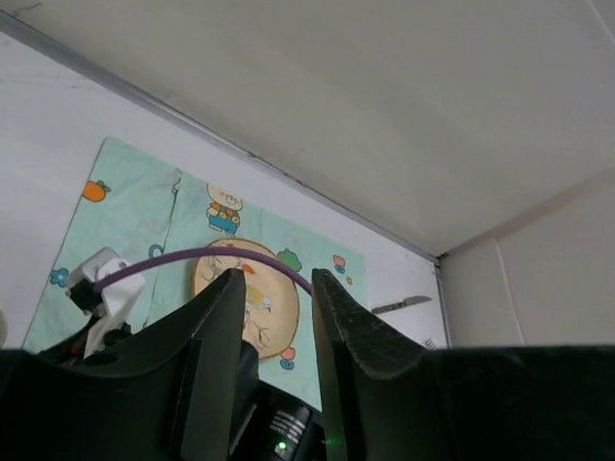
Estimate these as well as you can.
| depth to the spot at pixel (281, 211) | 83.4 centimetres |
| depth at the spot at pixel (204, 192) | 72.5 centimetres |
| foreground pick, the spot at pixel (329, 220) vs the spot at pixel (173, 117) | The spot at pixel (173, 117) |
| the spot at pixel (250, 65) z-depth | 69.9 centimetres |
| straight-line distance the spot at pixel (173, 117) to the spot at pixel (329, 220) | 37.2 centimetres |
| depth order the spot at pixel (383, 76) vs the spot at pixel (300, 3) - farther | The spot at pixel (383, 76) |
| direct distance the spot at pixel (281, 211)–the spot at pixel (300, 3) | 36.5 centimetres |
